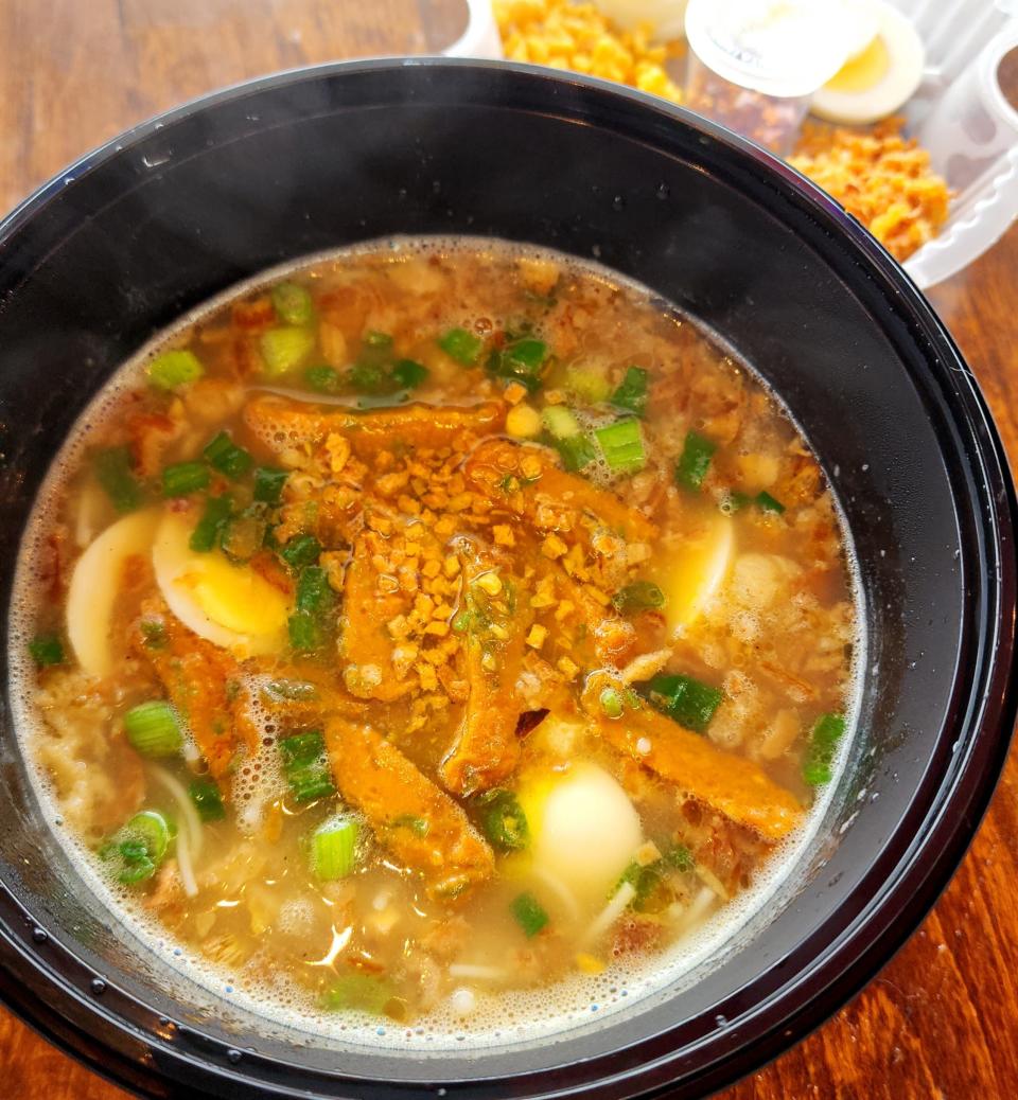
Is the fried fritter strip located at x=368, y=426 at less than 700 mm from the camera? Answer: yes
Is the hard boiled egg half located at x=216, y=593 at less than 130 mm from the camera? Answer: no
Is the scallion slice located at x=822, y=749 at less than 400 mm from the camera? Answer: yes
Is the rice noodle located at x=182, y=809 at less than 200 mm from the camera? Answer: no
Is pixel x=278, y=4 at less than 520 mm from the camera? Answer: yes
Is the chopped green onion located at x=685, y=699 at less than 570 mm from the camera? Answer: yes
